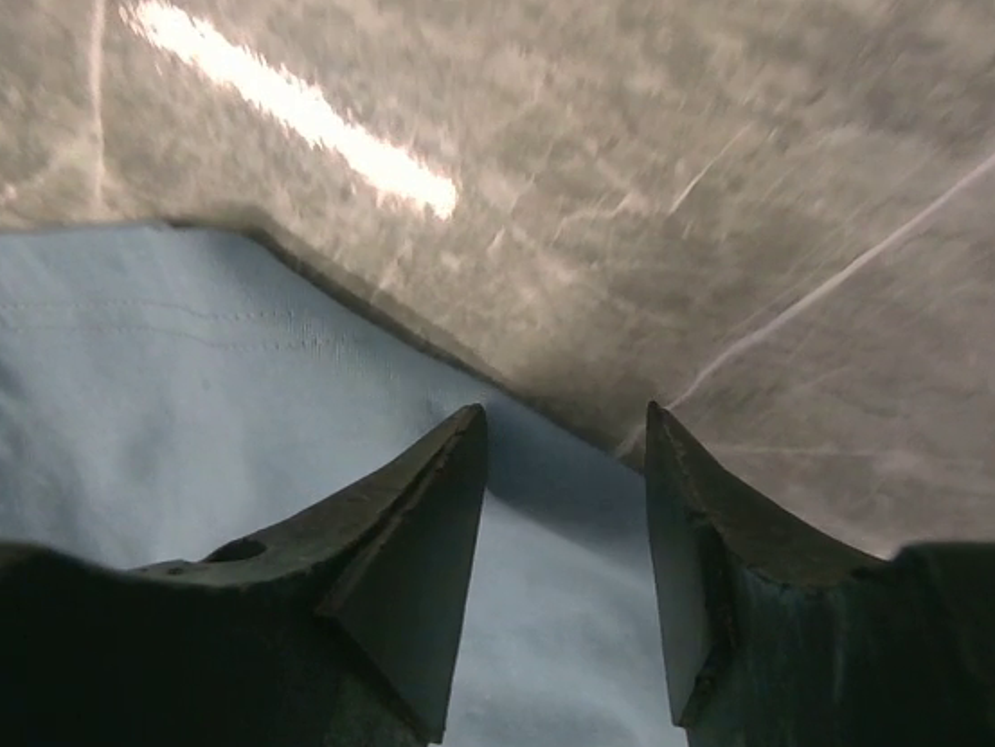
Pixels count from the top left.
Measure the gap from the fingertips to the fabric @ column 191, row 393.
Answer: 9.5 cm
